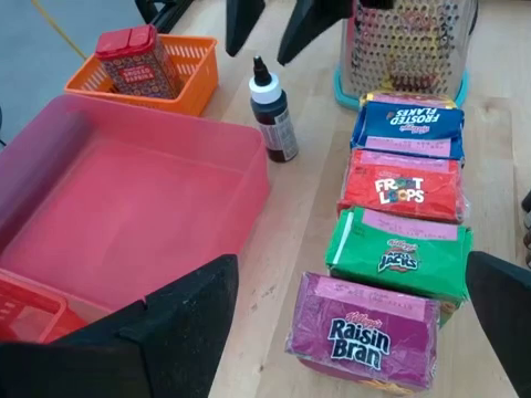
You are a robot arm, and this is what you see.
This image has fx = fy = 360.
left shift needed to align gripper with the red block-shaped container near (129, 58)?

Yes.

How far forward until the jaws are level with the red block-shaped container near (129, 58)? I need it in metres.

Around 0.328 m.

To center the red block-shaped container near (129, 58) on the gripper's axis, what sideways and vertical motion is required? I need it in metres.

Left 0.219 m, then up 0.072 m.

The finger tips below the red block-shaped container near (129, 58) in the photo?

Yes.

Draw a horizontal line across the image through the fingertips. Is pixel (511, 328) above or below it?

Below.

